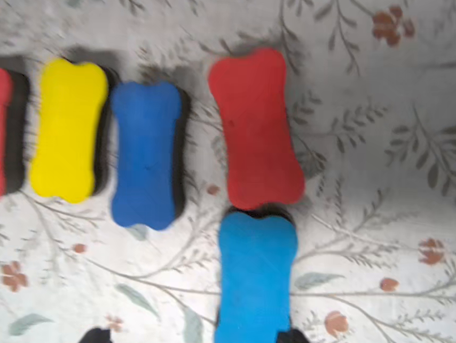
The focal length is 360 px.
The vector from the red eraser located at [246, 80] to the yellow eraser located at [75, 85] has a length of four inches.
The red eraser located at [246, 80] sits seven inches from the camera.
